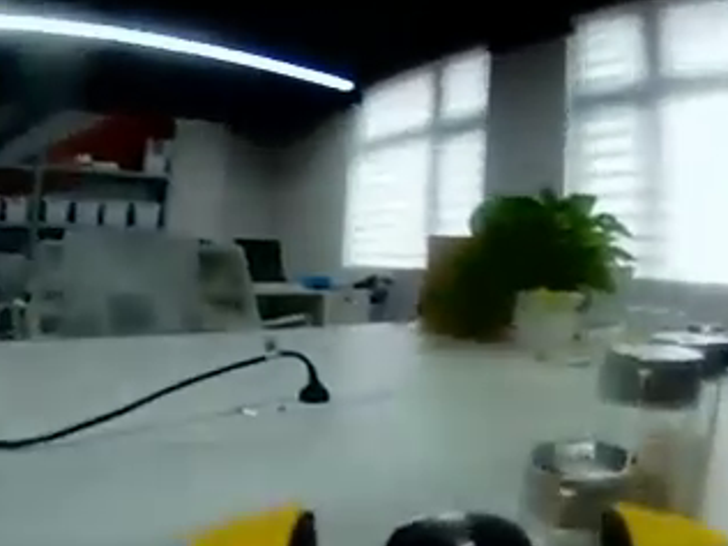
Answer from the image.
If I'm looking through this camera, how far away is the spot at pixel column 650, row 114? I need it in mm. about 2302 mm
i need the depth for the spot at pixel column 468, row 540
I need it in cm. about 10.6 cm
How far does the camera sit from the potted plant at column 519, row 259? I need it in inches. about 40.5 in
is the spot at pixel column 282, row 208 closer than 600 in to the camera yes
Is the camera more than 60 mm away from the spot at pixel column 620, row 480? yes
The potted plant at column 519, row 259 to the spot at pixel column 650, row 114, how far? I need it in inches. about 79.2 in
